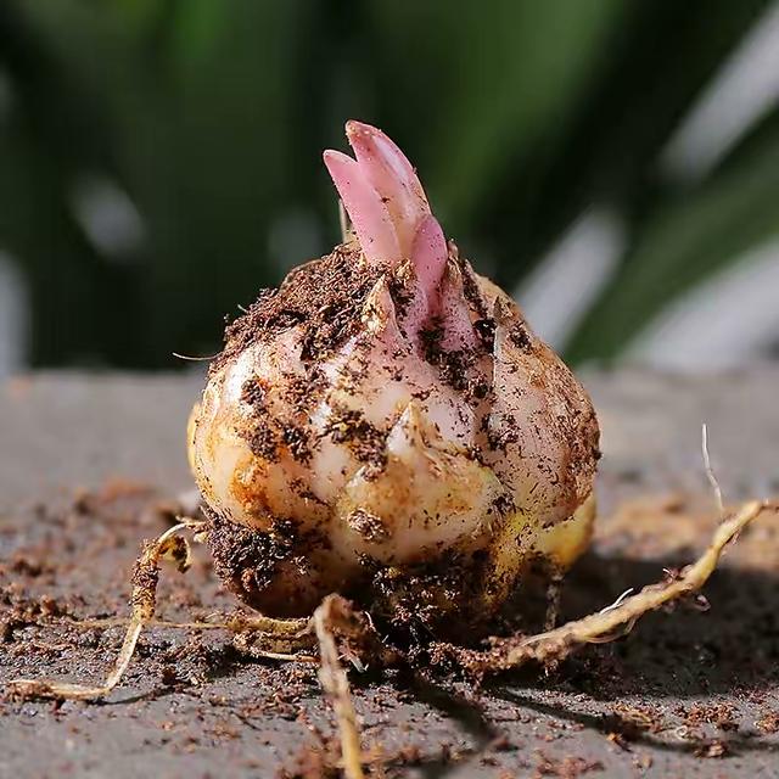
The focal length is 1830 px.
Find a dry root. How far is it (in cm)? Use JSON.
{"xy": [612, 614], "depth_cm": 22.6}
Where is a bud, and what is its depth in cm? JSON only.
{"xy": [390, 421], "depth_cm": 22.7}
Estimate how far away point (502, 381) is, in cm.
23.6
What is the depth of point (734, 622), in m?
0.27
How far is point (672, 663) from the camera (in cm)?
25.1
